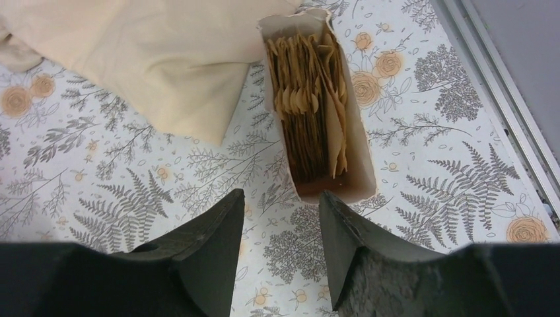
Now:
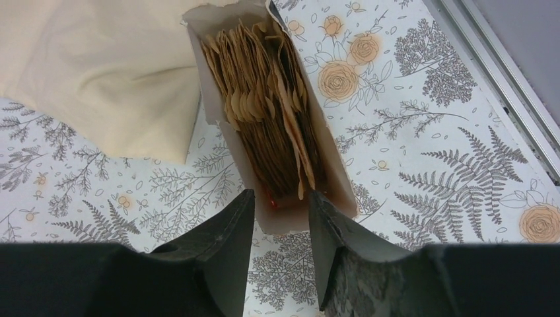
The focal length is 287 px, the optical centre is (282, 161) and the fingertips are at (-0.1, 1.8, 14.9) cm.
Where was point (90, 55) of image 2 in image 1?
[159, 44]
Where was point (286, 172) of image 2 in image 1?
[314, 159]
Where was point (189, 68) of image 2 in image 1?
[238, 63]
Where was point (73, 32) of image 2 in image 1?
[146, 23]
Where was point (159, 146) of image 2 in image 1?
[201, 128]
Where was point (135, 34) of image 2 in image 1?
[196, 29]
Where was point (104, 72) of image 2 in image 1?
[168, 59]
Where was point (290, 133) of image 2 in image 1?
[328, 125]
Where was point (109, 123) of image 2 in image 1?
[165, 102]
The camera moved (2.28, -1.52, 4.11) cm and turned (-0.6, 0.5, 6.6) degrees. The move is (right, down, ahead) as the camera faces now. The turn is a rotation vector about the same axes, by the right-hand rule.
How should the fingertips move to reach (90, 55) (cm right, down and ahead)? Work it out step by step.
In image 1: (159, 44)
Lens distortion: small
Without the rotation = (159, 44) rotated by (0.6, -0.5, -6.6) degrees = (143, 55)
Shift in x = 143 - 90 = 53 px
Pixels from centre = 143 - 282 = -139 px
Depth = (focal length × move right - pixels from centre × move ahead) / shift = (287 × 2.28 - (-139) × 4.11) / 53 = (654.36 - (-571.29)) / 53 = 1225.65 / 53 = 23.1 cm
Right of the camera ≈ -15.7 cm
Down from the camera ≈ -8.6 cm
Offset = (right, down, depth) - fingertips = (-15.7, -8.6, 23.1) - (-0.1, 1.8, 14.9) = (-15.6, -10.4, 8.2) cm
Would closing now pinch that exact spot? no
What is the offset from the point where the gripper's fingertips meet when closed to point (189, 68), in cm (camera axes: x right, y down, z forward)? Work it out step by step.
In image 1: (238, 63)
Lens distortion: small
Without the rotation = (238, 63) rotated by (0.6, -0.5, -6.6) degrees = (224, 65)
Shift in x = 224 - 189 = 35 px
Pixels from centre = 224 - 282 = -58 px
Depth = (focal length × move right - pixels from centre × move ahead) / shift = (287 × 2.28 - (-58) × 4.11) / 35 = (654.36 - (-238.38)) / 35 = 892.74 / 35 = 25.5 cm
Right of the camera = (x - centre x) × depth / focal length = (189 - 282) × 25.5 / 287 = -8.3 cm
Down from the camera = (y - centre y) × depth / focal length = (68 - 161) × 25.5 / 287 = -8.3 cm
Offset = (right, down, depth) - fingertips = (-8.3, -8.3, 25.5) - (-0.1, 1.8, 14.9) = (-8.2, -10.1, 10.6) cm
Would closing now pinch that exact spot? no
